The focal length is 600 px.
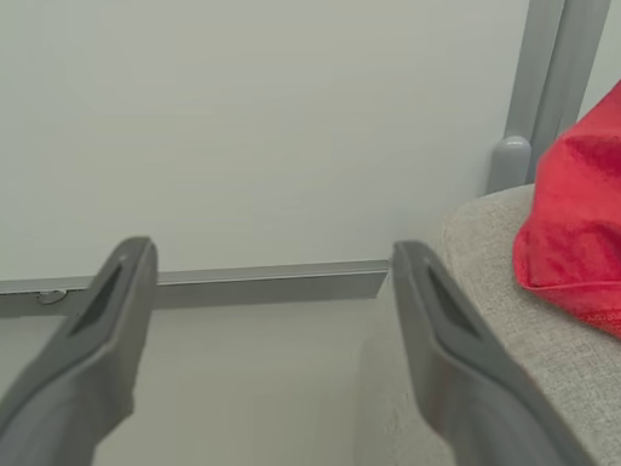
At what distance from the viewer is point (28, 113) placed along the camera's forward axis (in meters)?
0.569

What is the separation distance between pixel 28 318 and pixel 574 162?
0.689m

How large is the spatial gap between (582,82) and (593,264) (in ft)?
1.331

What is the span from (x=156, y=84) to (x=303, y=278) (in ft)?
1.138

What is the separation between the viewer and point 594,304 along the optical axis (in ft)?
0.870

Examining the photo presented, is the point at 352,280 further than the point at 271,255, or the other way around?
the point at 352,280

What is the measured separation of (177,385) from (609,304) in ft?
1.675

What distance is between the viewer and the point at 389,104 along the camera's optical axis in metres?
0.605

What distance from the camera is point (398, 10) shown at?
0.550 m

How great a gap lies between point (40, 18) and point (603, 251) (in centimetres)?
49.4

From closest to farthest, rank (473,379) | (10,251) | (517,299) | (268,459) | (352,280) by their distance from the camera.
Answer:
(473,379) → (517,299) → (268,459) → (10,251) → (352,280)

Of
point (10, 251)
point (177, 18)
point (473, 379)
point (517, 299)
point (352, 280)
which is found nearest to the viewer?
point (473, 379)

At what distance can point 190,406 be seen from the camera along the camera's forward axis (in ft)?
2.118

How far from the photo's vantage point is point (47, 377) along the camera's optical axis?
77 millimetres

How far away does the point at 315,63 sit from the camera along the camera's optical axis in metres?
0.571

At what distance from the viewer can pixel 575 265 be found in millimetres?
273

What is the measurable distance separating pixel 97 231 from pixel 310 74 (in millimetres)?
302

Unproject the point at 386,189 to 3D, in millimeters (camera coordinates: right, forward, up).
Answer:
(83, 666, 48)

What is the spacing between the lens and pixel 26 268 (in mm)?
684

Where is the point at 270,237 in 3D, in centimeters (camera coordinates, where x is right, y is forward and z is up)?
(-4.7, 69.1, -0.6)

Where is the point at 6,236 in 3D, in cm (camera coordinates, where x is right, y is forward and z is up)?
(-35.1, 65.5, -0.5)

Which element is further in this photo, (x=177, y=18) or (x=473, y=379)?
(x=177, y=18)

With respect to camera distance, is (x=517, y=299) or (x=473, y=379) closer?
(x=473, y=379)
